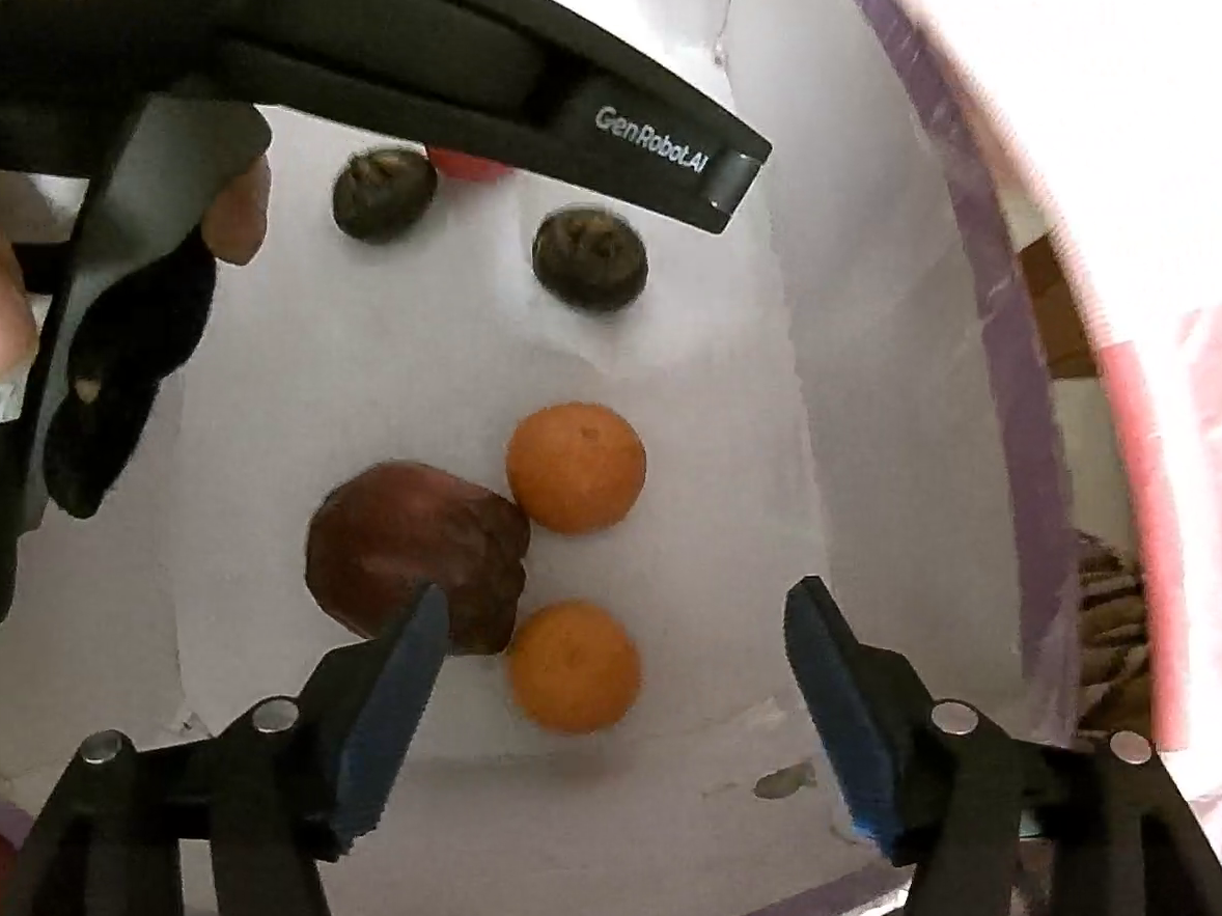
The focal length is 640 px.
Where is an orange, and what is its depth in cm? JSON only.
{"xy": [575, 667], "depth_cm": 19.2}
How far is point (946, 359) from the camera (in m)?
0.143
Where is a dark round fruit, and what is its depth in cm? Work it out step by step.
Location: (587, 255)
Edges: (532, 259), (646, 259)
Size in the image = 646 - 532 = 114 px
Actual size ≈ 4.3 cm
Depth = focal length * actual size / size in the image = 640 * 4.3 / 114 = 24.1 cm
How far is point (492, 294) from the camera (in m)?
0.237
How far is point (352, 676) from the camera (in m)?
0.083
